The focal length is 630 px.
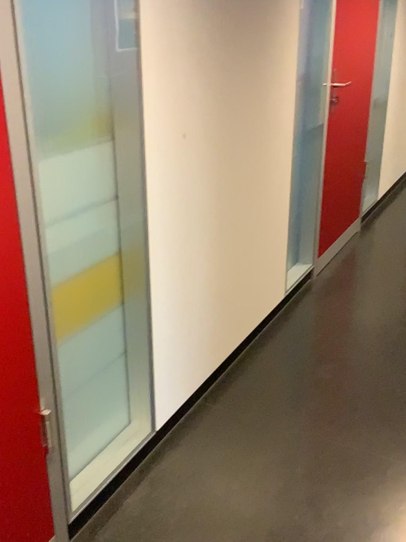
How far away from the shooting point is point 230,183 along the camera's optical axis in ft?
7.71

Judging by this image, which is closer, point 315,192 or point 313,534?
point 313,534

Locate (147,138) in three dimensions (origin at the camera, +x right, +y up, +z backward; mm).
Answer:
(-161, 378, -1797)

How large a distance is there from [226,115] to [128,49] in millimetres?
588

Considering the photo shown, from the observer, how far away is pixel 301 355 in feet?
9.23

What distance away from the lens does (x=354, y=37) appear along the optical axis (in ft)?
11.7

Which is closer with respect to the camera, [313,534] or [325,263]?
[313,534]

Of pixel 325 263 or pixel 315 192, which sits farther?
pixel 325 263

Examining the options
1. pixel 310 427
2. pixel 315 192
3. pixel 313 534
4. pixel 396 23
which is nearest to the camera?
pixel 313 534

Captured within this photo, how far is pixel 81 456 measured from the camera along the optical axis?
192 cm

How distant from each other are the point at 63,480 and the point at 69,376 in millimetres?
280

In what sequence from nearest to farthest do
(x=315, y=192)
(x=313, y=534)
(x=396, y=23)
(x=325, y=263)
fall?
(x=313, y=534), (x=315, y=192), (x=325, y=263), (x=396, y=23)

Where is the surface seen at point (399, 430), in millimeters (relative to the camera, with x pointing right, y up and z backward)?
(702, -569, -2284)

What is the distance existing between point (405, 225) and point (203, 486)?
299 cm

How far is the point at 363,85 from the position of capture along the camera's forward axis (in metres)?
3.90

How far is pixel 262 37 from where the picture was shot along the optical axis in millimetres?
2371

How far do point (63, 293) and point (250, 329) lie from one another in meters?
1.26

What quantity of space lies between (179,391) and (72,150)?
3.35ft

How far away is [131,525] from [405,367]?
4.53 ft

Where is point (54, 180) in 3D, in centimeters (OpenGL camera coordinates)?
(-39, 24, -163)

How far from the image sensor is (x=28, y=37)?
4.72 feet

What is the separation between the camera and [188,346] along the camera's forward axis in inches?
90.3

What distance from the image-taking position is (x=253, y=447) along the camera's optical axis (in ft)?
7.24
